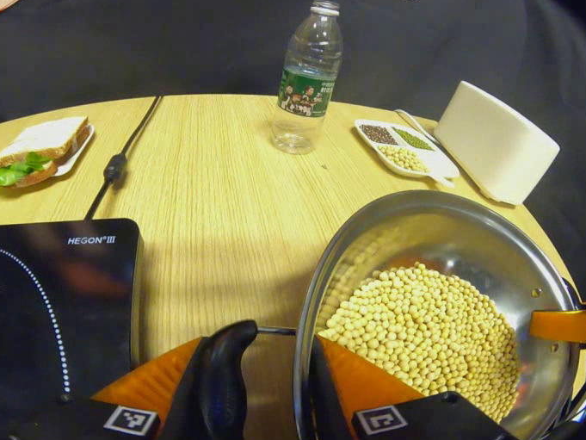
far object the point at [411, 269] vs the point at [219, 398]	point at [411, 269]
lens-to-point at [101, 196] distance (cm)	17.8
the point at [215, 53] / the point at [219, 398] distance (cm)	53.6
camera depth of the point at [144, 372] (cm)	8.5
farther of the point at [310, 77] and the point at [215, 53]	point at [215, 53]
depth at the point at [414, 238] (cm)	19.0
